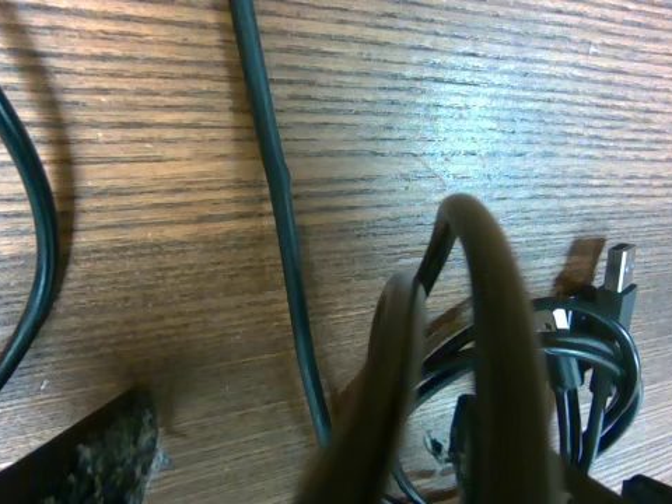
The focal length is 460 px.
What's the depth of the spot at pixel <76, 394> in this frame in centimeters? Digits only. 8.8
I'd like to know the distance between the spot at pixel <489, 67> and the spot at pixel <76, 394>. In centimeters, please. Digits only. 11.2
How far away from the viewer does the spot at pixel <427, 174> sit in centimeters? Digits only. 10.6
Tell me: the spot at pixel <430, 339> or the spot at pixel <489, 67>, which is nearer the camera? spot at pixel <489, 67>
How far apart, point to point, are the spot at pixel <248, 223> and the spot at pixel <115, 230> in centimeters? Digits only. 2.5
